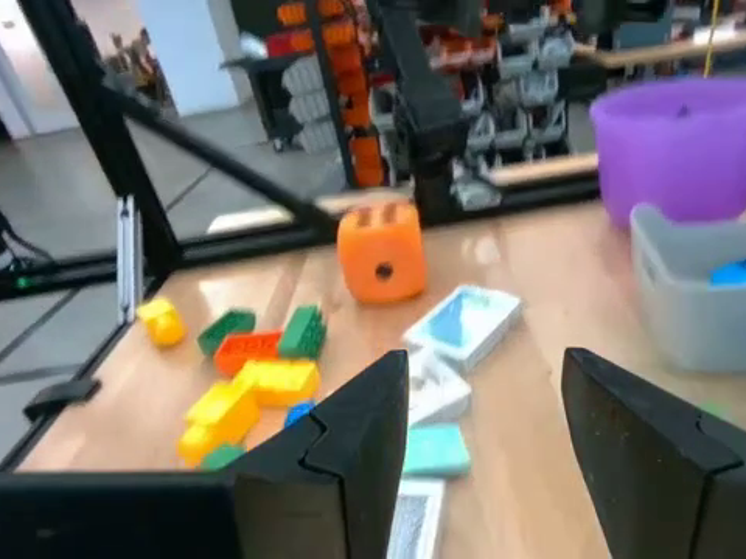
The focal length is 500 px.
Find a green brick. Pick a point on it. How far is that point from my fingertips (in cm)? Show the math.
Where the fingertips would meet: at (485, 366), depth ≈ 10.9 cm
Green brick: at (235, 323), depth ≈ 47.8 cm
Forward = object depth − fingertip depth = 47.8 − 10.9 = 36.9 cm
Right of the fingertips ≈ -20.3 cm
Down from the fingertips ≈ 2.2 cm
Total distance = √(forward² + right² + down²) = √(36.9² + (-20.3)² + 2.2²) = 42.2 cm
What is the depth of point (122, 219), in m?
0.589
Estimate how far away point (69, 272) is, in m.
0.654
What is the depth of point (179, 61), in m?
4.291
